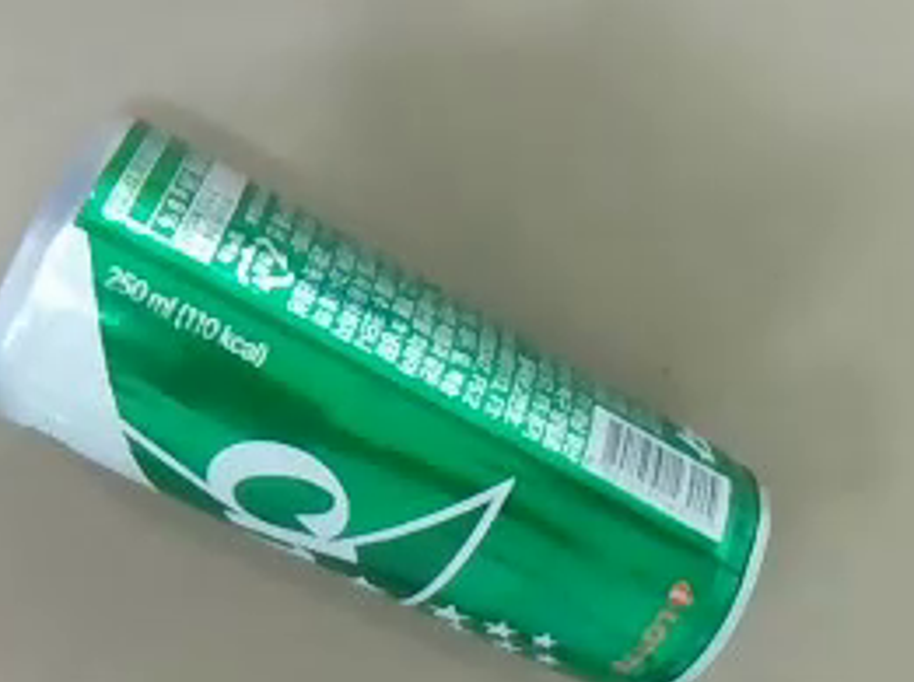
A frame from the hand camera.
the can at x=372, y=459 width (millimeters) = 45
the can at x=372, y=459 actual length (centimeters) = 12.5
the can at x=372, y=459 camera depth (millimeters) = 179
